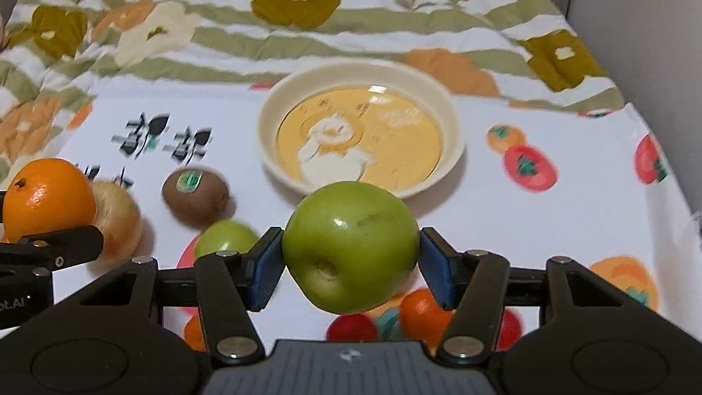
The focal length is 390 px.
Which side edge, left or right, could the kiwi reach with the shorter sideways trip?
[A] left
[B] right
A
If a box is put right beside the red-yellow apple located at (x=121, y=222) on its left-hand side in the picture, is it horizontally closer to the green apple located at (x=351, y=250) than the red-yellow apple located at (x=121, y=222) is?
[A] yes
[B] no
B
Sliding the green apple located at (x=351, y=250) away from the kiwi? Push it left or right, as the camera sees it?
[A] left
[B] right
B
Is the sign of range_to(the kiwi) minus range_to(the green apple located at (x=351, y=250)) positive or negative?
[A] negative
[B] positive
B
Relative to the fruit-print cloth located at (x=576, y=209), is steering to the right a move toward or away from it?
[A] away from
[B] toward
B
